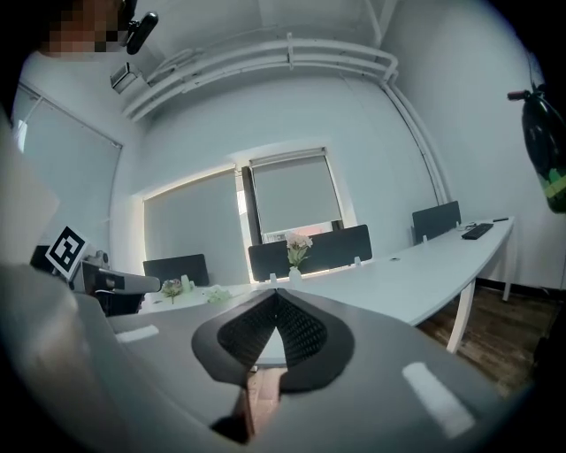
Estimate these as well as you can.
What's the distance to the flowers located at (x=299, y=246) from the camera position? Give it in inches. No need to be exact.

24 inches or so.

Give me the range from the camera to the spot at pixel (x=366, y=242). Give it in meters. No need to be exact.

Depth: 0.77 meters.

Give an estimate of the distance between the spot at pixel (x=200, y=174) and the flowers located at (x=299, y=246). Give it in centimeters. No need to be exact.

Roughly 113 centimeters in a straight line.

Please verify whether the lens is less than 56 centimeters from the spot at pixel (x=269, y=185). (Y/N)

N

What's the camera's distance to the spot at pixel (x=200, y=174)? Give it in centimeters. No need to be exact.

It's 110 centimeters away.

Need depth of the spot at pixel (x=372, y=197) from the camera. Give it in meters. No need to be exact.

About 0.88 meters.

